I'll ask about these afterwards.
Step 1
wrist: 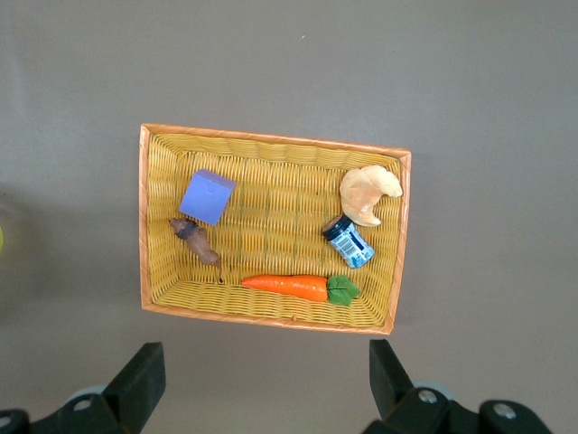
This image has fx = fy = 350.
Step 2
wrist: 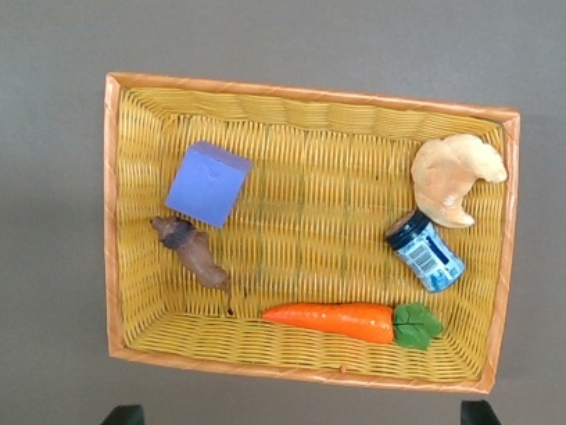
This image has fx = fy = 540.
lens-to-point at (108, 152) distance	20.5 inches
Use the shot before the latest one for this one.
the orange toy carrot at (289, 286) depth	22.4 inches
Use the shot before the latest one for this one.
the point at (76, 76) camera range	21.7 inches
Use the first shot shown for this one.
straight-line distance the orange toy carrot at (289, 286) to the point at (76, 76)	18.8 inches
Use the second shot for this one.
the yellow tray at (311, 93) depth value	19.7 inches
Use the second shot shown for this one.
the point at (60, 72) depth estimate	23.3 inches
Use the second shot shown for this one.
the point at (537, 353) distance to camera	22.5 inches
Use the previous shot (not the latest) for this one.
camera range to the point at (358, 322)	21.7 inches
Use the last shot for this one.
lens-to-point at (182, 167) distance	20.7 inches
